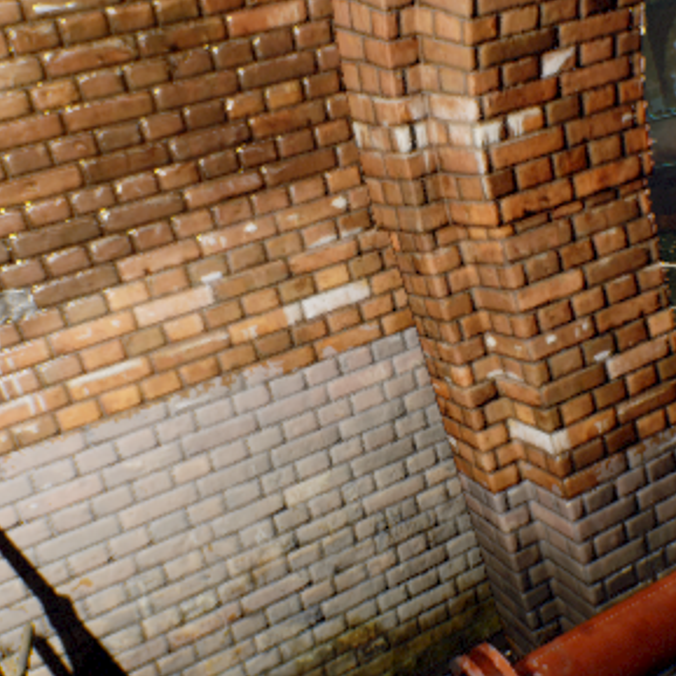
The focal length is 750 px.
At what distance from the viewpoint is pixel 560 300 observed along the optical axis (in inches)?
106

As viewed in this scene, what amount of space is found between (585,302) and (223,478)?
1.60 metres

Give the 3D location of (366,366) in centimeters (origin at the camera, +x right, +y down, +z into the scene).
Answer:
(13, 12, 322)

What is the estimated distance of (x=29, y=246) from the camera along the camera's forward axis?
272cm

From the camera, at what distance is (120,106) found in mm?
2654

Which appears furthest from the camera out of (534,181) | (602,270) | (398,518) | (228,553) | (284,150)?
(398,518)

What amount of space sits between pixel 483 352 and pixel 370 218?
73 cm

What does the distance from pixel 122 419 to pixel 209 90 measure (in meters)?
1.28

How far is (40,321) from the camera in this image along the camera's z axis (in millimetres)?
2792

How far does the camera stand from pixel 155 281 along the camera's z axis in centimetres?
289

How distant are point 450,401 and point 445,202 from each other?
86cm

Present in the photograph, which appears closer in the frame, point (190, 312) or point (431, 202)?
point (431, 202)

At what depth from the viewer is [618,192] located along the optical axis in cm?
271

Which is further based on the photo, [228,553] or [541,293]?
[228,553]

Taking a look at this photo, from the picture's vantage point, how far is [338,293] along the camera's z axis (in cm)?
313

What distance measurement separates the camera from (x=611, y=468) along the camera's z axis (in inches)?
112

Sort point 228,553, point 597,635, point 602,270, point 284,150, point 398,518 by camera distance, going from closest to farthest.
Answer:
point 597,635 < point 602,270 < point 284,150 < point 228,553 < point 398,518

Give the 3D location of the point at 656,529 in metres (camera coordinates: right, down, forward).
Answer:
(1.29, 0.77, 2.95)

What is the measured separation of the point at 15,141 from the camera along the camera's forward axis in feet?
8.48

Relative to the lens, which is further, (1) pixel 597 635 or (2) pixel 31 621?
(2) pixel 31 621

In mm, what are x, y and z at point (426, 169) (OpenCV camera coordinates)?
(336, -621, 2723)

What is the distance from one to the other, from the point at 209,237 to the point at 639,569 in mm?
2153

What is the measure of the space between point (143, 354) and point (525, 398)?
1.47m
